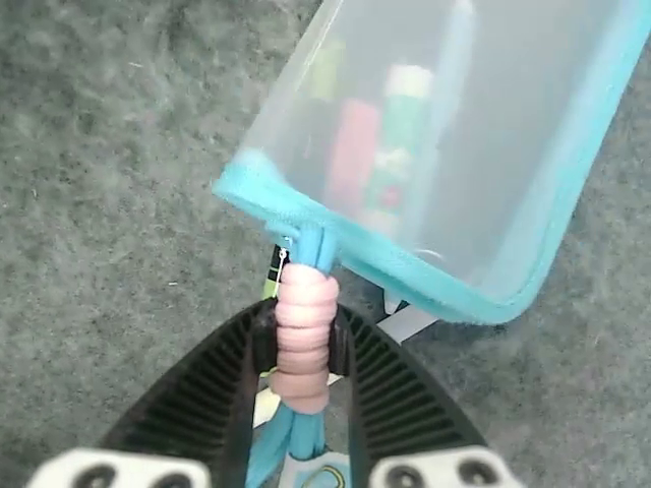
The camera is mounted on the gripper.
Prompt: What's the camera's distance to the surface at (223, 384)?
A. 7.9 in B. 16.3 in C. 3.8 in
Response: C

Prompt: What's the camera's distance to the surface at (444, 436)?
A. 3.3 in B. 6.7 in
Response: A

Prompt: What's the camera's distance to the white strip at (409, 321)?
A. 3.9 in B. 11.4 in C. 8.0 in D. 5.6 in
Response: C

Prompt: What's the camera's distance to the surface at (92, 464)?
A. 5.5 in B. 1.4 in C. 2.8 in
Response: C

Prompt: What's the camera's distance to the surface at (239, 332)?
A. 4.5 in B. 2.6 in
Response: A

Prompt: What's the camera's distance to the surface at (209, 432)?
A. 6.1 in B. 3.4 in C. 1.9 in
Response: B

